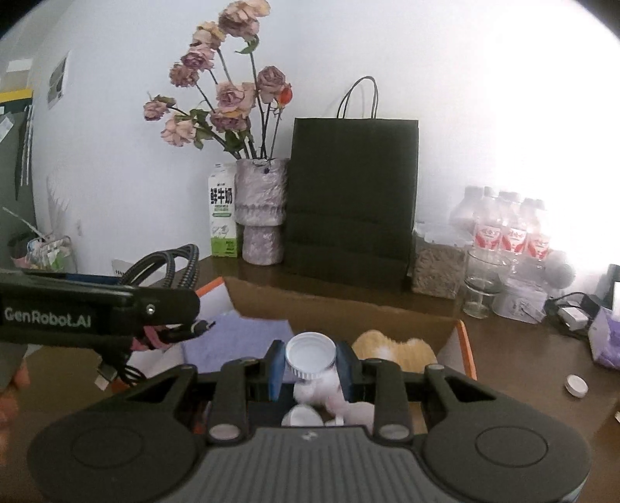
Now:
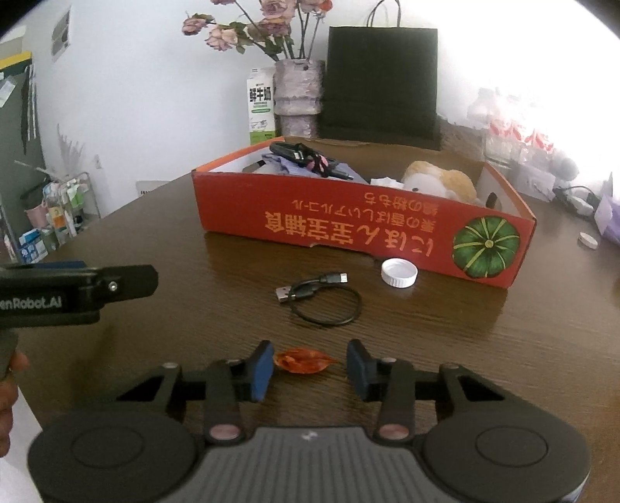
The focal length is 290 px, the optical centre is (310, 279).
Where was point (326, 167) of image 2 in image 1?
hidden
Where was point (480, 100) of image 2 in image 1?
[466, 201]
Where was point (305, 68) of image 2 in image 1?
[266, 171]
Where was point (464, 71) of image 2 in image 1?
[450, 167]
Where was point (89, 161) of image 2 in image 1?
[72, 225]
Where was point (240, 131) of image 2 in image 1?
[203, 231]
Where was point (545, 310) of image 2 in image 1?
out of view
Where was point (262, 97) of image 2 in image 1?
[223, 199]
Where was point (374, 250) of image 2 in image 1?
hidden
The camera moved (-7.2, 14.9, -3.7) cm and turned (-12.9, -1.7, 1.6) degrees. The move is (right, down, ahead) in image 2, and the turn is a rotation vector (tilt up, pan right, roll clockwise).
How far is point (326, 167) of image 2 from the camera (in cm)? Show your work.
Match in image 1: hidden, so can't triangulate
Depth ≈ 30.6 cm
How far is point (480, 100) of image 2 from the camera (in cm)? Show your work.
Match in image 1: (466, 201)
Lens distortion: too large to triangulate
Depth ≈ 51.3 cm
